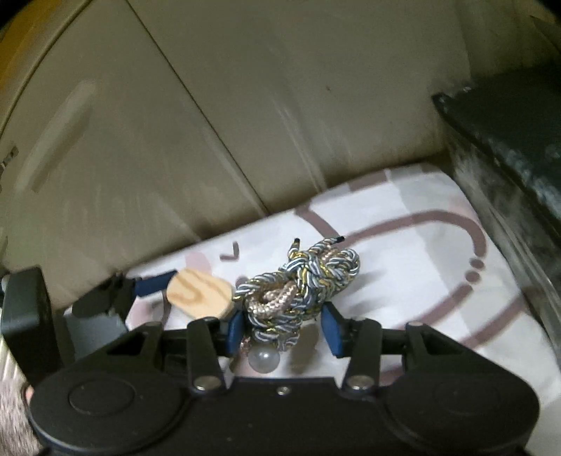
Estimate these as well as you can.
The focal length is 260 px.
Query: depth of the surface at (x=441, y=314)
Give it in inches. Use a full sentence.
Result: The estimated depth of the surface at (x=441, y=314) from the camera is 5.6 in.
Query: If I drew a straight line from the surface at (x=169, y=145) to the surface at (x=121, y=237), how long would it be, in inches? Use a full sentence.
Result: From the surface at (x=169, y=145) to the surface at (x=121, y=237) it is 5.1 in.
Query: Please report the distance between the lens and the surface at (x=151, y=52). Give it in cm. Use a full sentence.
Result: The z-distance from the camera to the surface at (x=151, y=52) is 14.0 cm.
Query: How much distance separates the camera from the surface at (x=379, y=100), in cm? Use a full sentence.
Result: The depth of the surface at (x=379, y=100) is 19.4 cm.
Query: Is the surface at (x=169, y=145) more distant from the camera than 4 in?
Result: Yes.
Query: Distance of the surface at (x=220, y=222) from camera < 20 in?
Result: Yes.
